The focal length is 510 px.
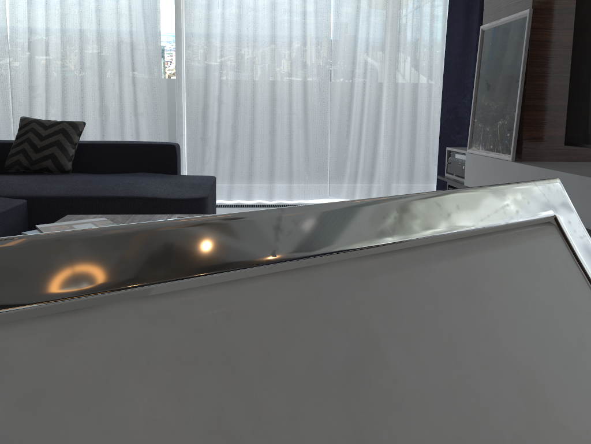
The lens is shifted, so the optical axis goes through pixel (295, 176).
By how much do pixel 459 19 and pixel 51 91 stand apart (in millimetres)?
3179

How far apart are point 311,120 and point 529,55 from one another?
1908mm

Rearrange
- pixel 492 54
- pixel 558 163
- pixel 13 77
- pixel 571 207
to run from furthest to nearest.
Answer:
pixel 13 77, pixel 492 54, pixel 558 163, pixel 571 207

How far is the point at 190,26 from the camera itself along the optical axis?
12.5ft

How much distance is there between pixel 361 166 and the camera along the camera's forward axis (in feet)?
13.5

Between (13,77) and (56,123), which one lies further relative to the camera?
(13,77)

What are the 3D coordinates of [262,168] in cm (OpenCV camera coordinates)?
(-26, -6, 405)

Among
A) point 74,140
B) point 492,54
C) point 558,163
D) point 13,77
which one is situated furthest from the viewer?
point 13,77

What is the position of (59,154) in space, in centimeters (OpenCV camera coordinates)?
(-144, -14, 310)

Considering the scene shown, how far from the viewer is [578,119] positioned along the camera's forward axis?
2.24m

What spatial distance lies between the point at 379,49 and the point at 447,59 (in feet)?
1.81

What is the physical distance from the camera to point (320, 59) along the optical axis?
3.94 metres

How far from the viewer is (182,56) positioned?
3.97m

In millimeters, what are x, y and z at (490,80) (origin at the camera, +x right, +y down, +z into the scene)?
(1030, -507, 2689)

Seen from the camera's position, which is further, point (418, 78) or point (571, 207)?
point (418, 78)

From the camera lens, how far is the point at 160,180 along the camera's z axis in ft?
9.64

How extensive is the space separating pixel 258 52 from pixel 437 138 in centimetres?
159

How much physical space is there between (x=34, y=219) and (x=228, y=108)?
1.81m

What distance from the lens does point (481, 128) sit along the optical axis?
276 cm

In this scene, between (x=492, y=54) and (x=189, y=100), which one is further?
(x=189, y=100)

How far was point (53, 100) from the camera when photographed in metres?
3.87

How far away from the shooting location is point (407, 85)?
4.05 m

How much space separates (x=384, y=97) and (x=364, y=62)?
1.04ft
